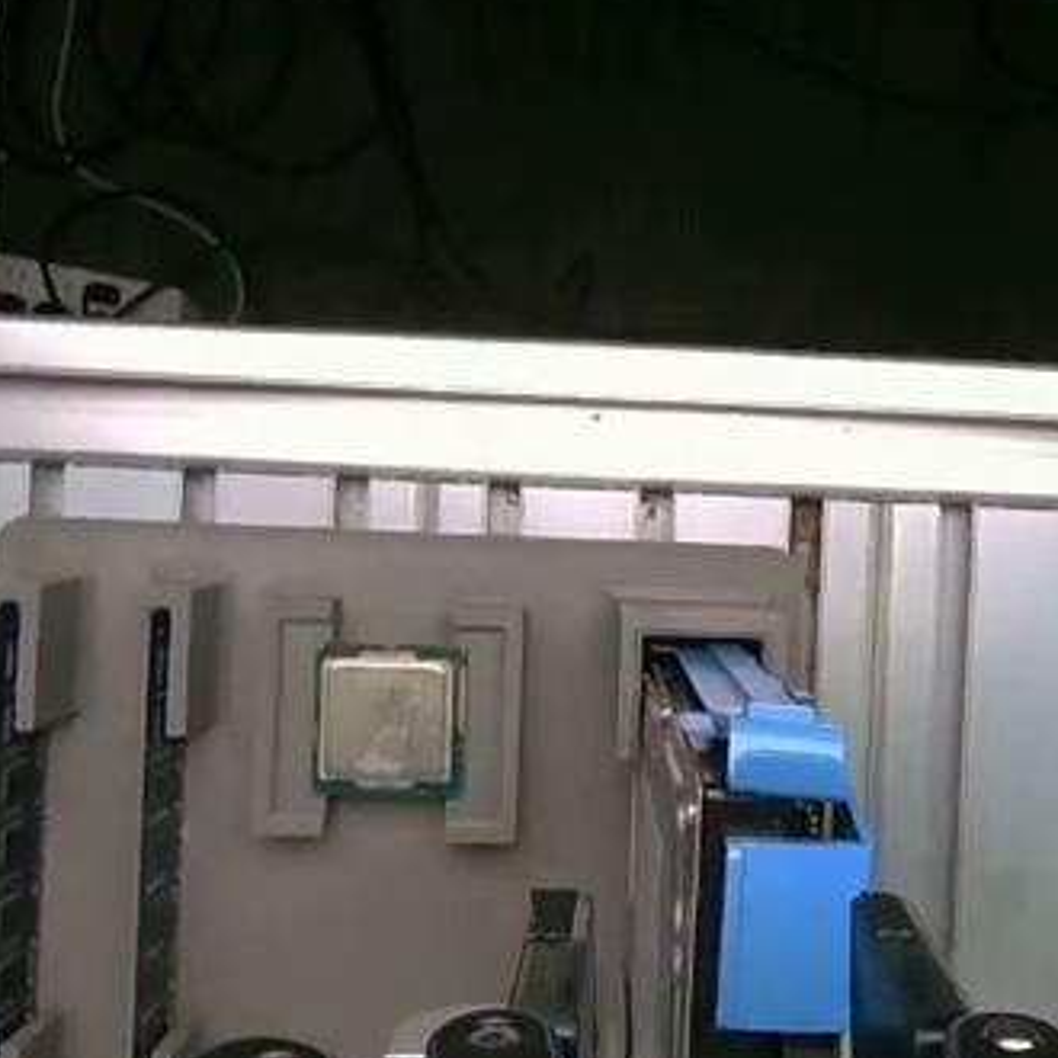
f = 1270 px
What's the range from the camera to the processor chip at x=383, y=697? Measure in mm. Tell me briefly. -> The depth of the processor chip at x=383, y=697 is 311 mm.
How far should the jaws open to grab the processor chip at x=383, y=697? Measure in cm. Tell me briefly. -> The width of the processor chip at x=383, y=697 is 3.5 cm.
